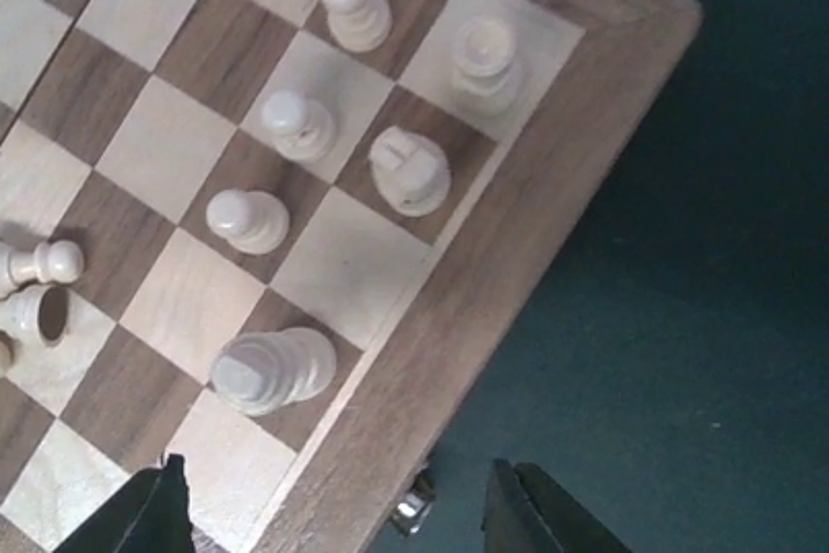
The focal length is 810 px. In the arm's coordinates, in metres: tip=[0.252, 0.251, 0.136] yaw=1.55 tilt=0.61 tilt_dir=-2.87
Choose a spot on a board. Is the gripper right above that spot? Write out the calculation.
Board: at (85, 9)
Where the gripper would land: (418, 421)
Error right in the image ~ -0.090 m
Error up in the image ~ 0.111 m
Image right, in the arm's axes = (cos(yaw), sin(yaw)) = (cos(1.55), sin(1.55)) = (0.021, 1.000)
Image up, in the arm's axes = (-sin(yaw), cos(yaw)) = (-1.000, 0.021)
Move = error right * image right + error up * image up = -0.090 * (0.021, 1.000) + 0.111 * (-1.000, 0.021) = (-0.113, -0.088) m
New position = tip + move = (0.252, 0.251) + (-0.113, -0.088) = (0.139, 0.163) m
Distance to move = sqrt((-0.113)**2 + (-0.088)**2) = 0.143 m
Lined up (within 0.02 m)? 0.143 >= 0.02, so no
